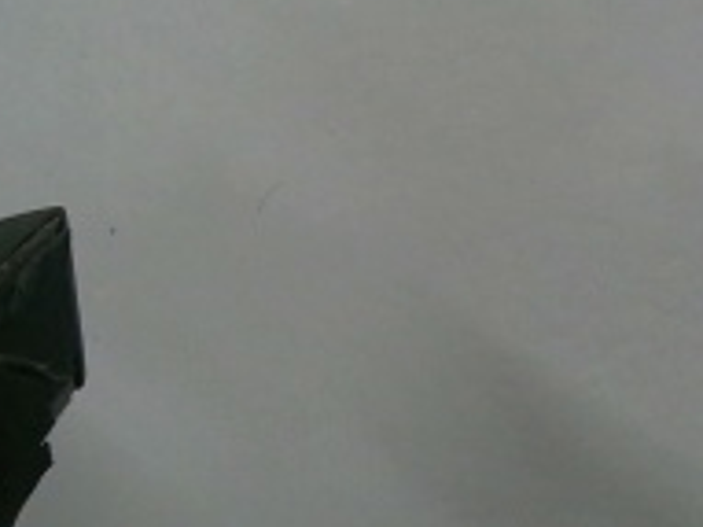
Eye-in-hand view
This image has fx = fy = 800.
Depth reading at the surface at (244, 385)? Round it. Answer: Approximately 15 centimetres
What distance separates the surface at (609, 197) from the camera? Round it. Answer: Approximately 16 centimetres
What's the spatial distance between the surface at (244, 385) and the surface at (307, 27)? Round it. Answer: Approximately 8 centimetres
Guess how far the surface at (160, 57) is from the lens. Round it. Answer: Approximately 17 centimetres
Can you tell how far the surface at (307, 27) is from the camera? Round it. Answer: Approximately 18 centimetres
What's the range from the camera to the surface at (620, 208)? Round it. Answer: Approximately 16 centimetres
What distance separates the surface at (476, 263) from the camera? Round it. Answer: Approximately 15 centimetres
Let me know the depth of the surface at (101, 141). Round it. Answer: Approximately 17 centimetres
